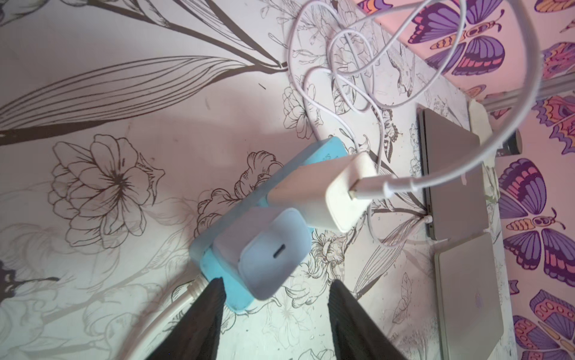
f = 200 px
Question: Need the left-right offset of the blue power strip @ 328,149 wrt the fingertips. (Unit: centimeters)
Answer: 4.6 centimeters to the right

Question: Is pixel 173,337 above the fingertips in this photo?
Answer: no

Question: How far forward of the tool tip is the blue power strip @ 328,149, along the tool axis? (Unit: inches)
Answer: 4.5 inches

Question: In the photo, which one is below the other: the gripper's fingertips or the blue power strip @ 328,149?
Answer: the gripper's fingertips

